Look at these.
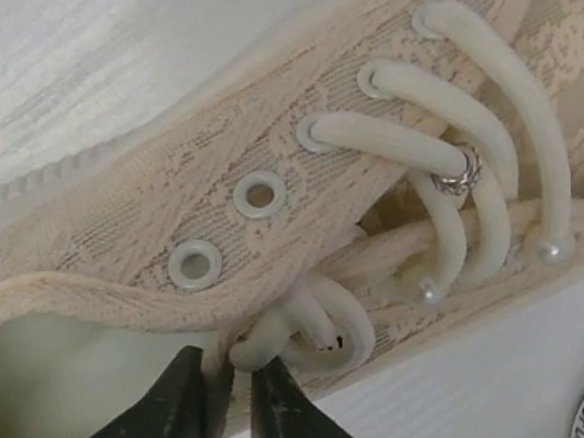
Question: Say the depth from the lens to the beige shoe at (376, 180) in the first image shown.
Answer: About 4.3 inches

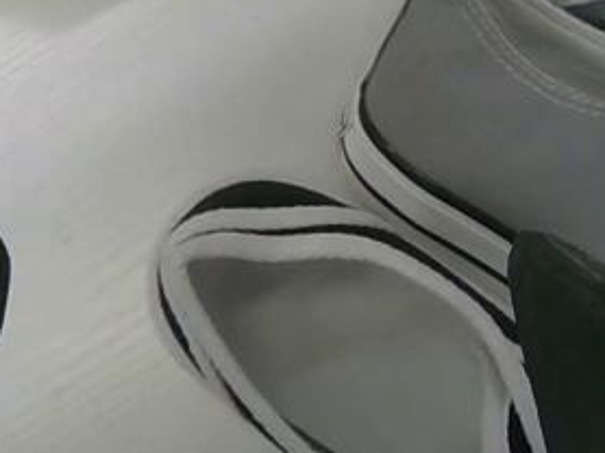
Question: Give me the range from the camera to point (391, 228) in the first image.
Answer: About 5.0 inches

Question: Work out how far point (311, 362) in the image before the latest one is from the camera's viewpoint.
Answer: About 5.1 inches

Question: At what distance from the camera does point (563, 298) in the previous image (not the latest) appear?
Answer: About 8.1 inches

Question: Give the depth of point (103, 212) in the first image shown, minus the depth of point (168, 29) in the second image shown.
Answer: -8.3 inches

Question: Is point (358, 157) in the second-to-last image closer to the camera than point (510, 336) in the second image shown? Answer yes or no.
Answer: Yes

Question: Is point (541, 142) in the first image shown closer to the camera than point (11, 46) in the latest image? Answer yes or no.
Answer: Yes

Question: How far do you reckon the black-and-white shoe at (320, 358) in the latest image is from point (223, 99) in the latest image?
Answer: About 3.9 inches

